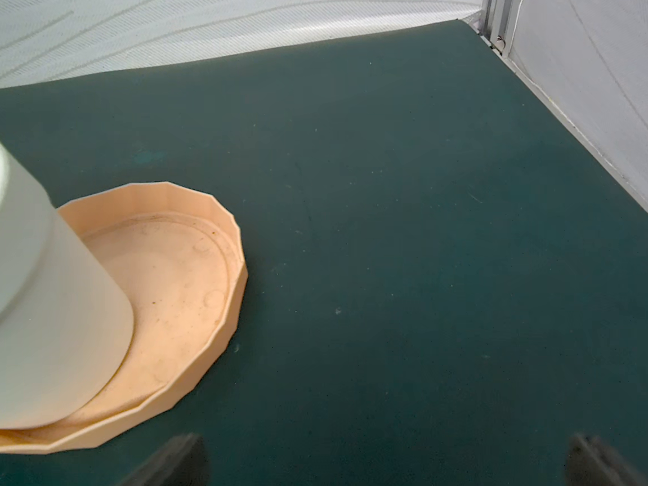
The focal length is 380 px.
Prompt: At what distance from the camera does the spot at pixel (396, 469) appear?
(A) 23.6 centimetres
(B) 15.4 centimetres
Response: (B)

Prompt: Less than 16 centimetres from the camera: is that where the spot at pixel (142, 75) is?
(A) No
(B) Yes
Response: (A)

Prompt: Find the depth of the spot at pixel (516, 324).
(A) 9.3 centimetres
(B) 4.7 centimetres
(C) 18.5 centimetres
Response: (C)

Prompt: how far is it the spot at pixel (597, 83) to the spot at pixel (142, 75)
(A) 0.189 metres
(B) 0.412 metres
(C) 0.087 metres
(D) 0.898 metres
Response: (B)

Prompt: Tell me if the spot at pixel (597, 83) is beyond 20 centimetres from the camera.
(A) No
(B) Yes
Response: (B)

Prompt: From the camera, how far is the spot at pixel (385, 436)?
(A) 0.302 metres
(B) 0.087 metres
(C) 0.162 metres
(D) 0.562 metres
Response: (C)

